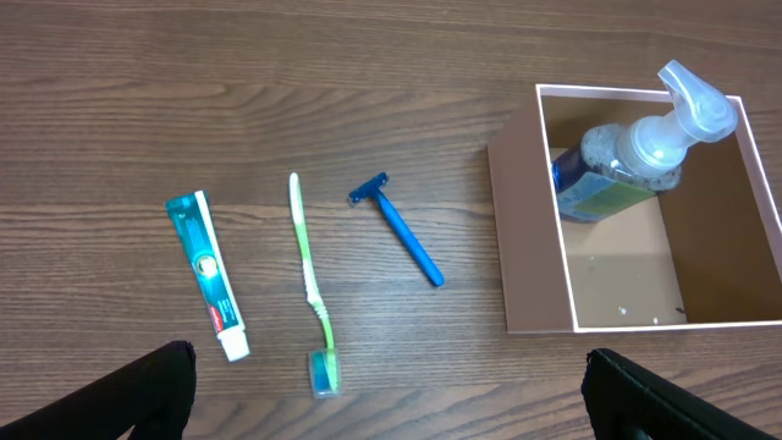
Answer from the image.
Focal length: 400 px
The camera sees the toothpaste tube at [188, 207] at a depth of 33.4 centimetres.
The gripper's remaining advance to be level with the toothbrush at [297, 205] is 24.8 centimetres.
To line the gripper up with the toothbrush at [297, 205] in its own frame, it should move 8.3 centimetres to the left and 6.9 centimetres down.
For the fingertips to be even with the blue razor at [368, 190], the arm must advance 26.2 centimetres.
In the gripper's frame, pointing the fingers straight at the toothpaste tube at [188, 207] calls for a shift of 17.2 centimetres to the left and 6.4 centimetres down.
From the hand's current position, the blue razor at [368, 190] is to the left.
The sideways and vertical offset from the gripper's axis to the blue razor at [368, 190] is 2.1 centimetres to the left and 6.0 centimetres down.
